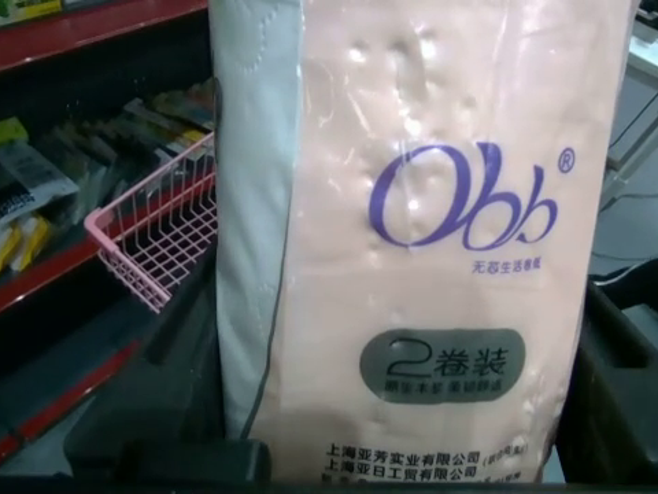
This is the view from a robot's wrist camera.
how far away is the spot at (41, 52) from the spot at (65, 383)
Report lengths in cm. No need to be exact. 84
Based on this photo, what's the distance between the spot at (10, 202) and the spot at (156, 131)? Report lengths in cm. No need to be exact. 35
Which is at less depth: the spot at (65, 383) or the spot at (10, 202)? spot at (10, 202)
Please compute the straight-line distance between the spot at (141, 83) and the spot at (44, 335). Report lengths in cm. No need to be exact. 66
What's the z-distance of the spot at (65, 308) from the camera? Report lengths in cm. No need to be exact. 111
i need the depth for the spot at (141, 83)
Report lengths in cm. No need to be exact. 110
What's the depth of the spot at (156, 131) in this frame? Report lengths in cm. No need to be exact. 105
